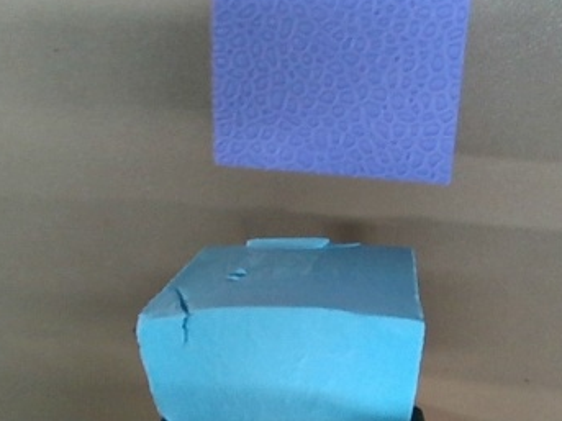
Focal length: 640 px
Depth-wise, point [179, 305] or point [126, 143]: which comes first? point [179, 305]
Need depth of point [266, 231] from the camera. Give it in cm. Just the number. 23.5
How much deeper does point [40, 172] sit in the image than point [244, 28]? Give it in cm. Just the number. 9.4
